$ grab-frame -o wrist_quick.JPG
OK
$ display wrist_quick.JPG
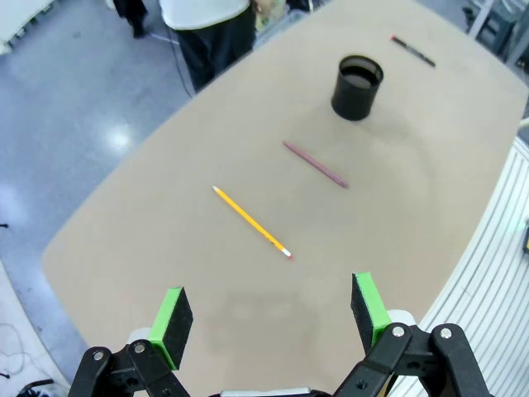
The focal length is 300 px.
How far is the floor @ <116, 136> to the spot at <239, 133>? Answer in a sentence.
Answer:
A string stretched from the floor @ <116, 136> to the spot at <239, 133> would measure 146.5 centimetres.
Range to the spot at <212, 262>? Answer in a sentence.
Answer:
The distance from the camera to the spot at <212, 262> comes out to 48.2 centimetres.
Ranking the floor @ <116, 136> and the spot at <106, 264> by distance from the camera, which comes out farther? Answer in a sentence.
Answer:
Out of the floor @ <116, 136> and the spot at <106, 264>, the one further from the camera is the floor @ <116, 136>.
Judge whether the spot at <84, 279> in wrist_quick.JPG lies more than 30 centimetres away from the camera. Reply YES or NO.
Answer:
YES.
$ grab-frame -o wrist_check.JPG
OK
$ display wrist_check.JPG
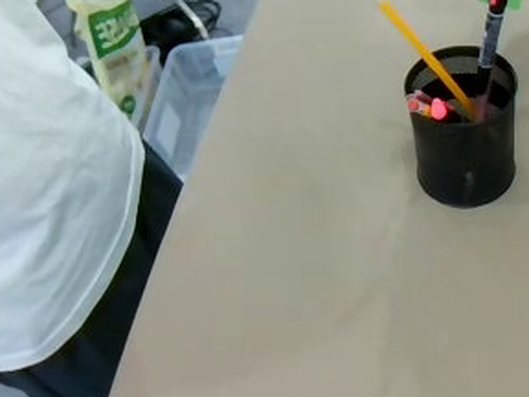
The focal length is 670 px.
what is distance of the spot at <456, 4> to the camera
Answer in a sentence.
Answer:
From the viewpoint of this photo, the spot at <456, 4> is 66.3 centimetres away.
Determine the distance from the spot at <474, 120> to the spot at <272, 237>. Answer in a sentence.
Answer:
In the real scene, the spot at <474, 120> and the spot at <272, 237> are separated by 19.0 centimetres, point to point.
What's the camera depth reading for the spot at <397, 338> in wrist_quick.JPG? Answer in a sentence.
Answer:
The spot at <397, 338> in wrist_quick.JPG sits 9.0 centimetres from the camera.
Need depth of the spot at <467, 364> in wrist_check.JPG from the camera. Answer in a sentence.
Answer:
The distance from the camera to the spot at <467, 364> in wrist_check.JPG comes out to 43.9 centimetres.
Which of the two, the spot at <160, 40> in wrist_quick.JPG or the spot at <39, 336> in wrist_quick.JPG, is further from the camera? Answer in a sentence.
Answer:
Given the spot at <160, 40> in wrist_quick.JPG and the spot at <39, 336> in wrist_quick.JPG, the farther one from the lens is the spot at <160, 40> in wrist_quick.JPG.
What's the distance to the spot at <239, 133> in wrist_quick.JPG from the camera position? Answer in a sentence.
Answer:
The spot at <239, 133> in wrist_quick.JPG is at a depth of 55.5 centimetres.
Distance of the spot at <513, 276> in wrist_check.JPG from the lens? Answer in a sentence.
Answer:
The distance from the camera to the spot at <513, 276> in wrist_check.JPG is 46.7 centimetres.
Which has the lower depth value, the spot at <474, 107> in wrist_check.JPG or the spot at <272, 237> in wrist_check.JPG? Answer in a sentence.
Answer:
Checking the spot at <474, 107> in wrist_check.JPG against the spot at <272, 237> in wrist_check.JPG, the one with less depth is the spot at <474, 107> in wrist_check.JPG.
